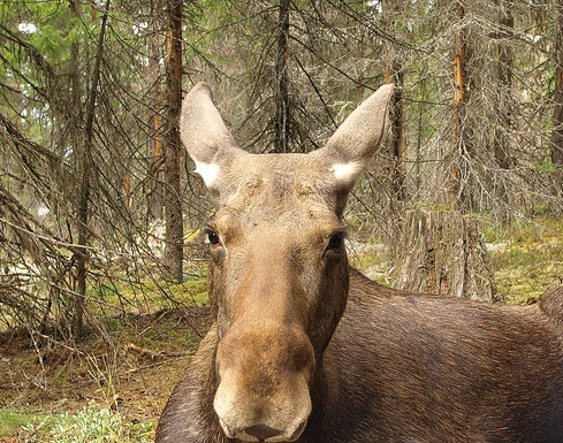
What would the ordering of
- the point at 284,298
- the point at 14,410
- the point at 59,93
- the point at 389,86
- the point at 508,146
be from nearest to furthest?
the point at 284,298
the point at 389,86
the point at 14,410
the point at 59,93
the point at 508,146

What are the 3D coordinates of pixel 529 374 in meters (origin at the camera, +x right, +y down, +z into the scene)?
(1.44, 0.89, 4.52)

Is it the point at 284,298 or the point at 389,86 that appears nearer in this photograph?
the point at 284,298

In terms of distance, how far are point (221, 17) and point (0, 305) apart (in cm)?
836

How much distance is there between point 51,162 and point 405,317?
4.09 metres

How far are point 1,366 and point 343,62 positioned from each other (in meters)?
9.77

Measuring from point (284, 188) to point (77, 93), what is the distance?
519 cm

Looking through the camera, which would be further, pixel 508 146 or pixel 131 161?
pixel 508 146

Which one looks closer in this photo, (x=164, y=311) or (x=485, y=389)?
(x=485, y=389)

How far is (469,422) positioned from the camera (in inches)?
166

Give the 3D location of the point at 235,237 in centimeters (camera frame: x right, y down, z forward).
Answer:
(-19, 7, 350)

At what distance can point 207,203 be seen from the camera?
428 inches

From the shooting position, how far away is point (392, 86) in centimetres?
385

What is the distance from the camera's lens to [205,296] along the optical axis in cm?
1163

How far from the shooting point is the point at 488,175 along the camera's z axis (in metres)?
13.5

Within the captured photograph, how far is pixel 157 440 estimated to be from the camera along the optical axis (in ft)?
13.8

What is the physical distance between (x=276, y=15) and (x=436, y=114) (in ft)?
18.6

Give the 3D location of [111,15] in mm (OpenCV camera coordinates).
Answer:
(-1725, -2117, 8713)

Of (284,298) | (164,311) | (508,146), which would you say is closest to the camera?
(284,298)

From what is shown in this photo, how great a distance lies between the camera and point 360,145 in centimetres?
388

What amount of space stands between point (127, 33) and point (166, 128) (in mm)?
5643

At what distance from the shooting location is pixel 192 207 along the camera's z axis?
8543mm

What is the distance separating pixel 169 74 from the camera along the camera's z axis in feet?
37.6
